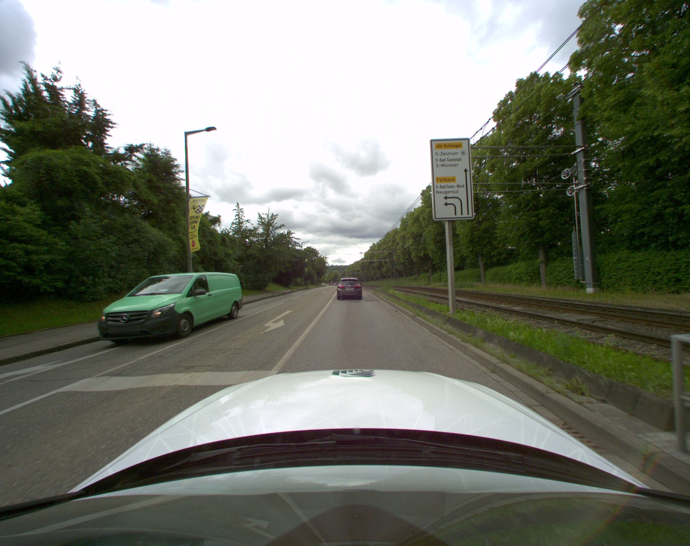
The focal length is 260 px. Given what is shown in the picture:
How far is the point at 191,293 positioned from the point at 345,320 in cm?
488

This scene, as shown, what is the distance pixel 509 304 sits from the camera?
12.6m

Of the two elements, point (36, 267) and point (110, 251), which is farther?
point (110, 251)

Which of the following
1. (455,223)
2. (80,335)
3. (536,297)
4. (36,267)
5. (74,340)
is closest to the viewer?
(74,340)

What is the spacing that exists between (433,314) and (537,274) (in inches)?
602

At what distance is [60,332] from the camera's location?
26.0ft

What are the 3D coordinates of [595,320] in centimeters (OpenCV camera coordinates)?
(726, 144, 763)

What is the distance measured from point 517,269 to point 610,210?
8456 mm

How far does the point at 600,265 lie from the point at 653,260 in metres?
2.55

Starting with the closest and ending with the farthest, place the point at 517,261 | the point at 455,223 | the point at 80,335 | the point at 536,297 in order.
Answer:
the point at 80,335 → the point at 536,297 → the point at 517,261 → the point at 455,223

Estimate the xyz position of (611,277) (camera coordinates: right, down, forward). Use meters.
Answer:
(13.55, 0.32, 13.35)

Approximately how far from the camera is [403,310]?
424 inches

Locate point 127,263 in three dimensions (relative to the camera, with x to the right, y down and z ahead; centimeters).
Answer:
(-1209, -42, 1406)

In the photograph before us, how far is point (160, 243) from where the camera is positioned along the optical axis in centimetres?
1636

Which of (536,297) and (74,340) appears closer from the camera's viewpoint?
(74,340)

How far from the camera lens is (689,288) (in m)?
10.3

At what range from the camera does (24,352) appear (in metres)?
5.90

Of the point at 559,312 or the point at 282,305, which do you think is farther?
the point at 282,305

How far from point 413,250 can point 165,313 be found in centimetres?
3946

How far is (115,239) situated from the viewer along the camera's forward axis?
13399 mm

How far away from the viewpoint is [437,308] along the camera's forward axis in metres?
8.85

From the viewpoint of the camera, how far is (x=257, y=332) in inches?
281

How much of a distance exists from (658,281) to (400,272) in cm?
5340
